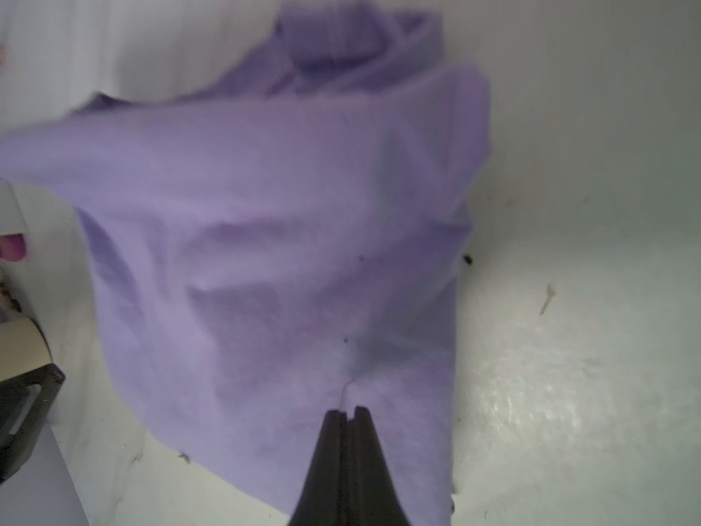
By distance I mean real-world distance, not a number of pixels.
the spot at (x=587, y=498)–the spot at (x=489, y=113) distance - 14.9 cm
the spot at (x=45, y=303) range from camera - 42.8 cm
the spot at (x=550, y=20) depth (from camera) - 9.8 cm
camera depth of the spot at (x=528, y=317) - 12.0 cm
